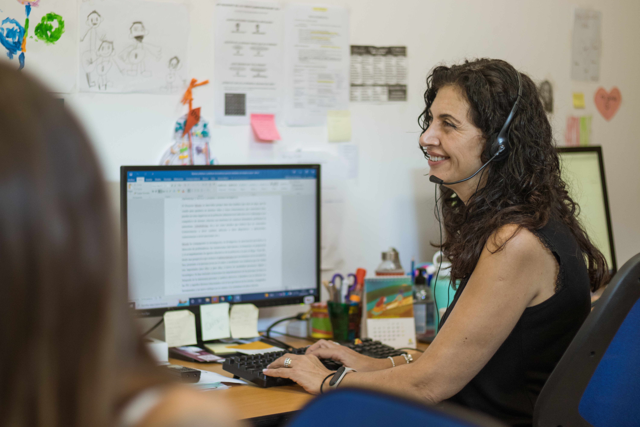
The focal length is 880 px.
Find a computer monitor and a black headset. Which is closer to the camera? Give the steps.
Computer monitor: at (220, 235), depth ≈ 198.5 cm
Black headset: at (495, 144), depth ≈ 175.4 cm
Compare the depths: 175.4 < 198.5
Answer: black headset
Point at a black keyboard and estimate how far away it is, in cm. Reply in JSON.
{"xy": [263, 361], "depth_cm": 182.2}
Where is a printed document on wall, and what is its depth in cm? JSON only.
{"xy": [315, 63], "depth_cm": 218.3}
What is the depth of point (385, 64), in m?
2.267
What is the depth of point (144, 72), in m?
2.003
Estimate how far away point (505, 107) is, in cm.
177.0
